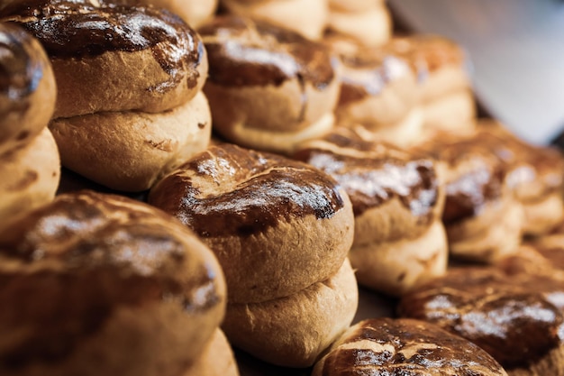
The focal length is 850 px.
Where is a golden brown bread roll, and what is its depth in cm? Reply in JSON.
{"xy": [261, 218], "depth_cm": 36.0}
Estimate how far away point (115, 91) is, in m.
0.373
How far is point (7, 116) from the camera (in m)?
0.304
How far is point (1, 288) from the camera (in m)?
0.286
